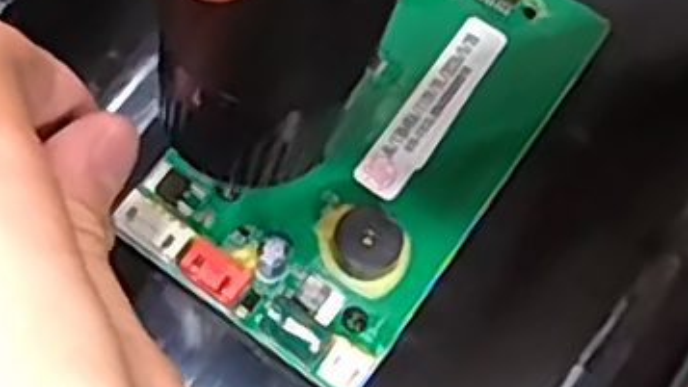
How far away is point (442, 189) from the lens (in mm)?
246

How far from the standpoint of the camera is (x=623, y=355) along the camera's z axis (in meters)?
0.240

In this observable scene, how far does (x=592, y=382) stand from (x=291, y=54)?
0.103 meters

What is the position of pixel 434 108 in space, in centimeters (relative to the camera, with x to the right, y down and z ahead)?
(1.9, -1.8, 24.8)

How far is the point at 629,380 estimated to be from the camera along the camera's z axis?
0.238 m

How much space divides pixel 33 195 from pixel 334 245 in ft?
0.337

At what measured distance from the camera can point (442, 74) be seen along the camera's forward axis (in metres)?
0.250

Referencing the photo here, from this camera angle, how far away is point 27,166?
13.6 cm

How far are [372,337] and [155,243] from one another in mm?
47

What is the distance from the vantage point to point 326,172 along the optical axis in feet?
0.786

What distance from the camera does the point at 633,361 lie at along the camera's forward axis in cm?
24.0

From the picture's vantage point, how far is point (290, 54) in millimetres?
174

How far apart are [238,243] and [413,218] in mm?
38

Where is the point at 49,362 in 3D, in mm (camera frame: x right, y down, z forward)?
(-33, 19, 127)

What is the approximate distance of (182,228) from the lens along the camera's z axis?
226 millimetres

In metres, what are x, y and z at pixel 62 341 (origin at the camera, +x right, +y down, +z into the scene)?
(-0.033, 0.017, 0.129)
